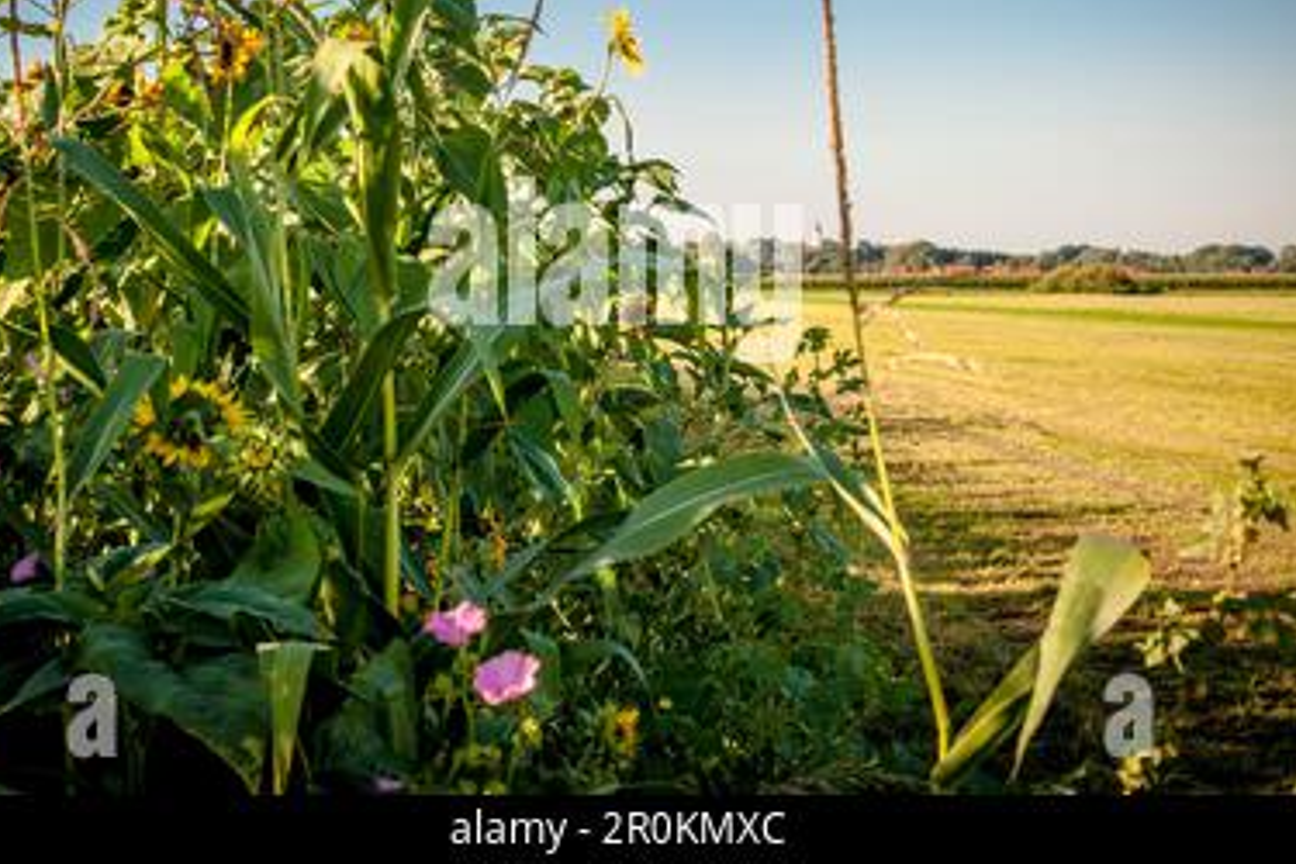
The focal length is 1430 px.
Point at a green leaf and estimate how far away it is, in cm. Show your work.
Location: (696, 506)
Endpoints: (565, 578), (803, 457)
Span in the image = sqrt((803 - 565)^2 + (578 - 457)^2) = 267 px
Physical span: about 36.6 cm
Distance = focal length * physical span / span in the image = 1430 * 36.6 / 267 = 196.0 cm
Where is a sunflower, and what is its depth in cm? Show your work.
Location: (188, 423)
Endpoints: (146, 440), (236, 402)
Span in the image = sqrt((236 - 146)^2 + (440 - 402)^2) = 98 px
Physical span: about 15.1 cm
Distance = focal length * physical span / span in the image = 1430 * 15.1 / 98 = 220.3 cm
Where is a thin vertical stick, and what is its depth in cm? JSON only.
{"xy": [862, 357], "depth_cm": 196.3}
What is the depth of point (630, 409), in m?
3.07
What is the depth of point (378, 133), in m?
1.84
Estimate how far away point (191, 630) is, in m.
1.87
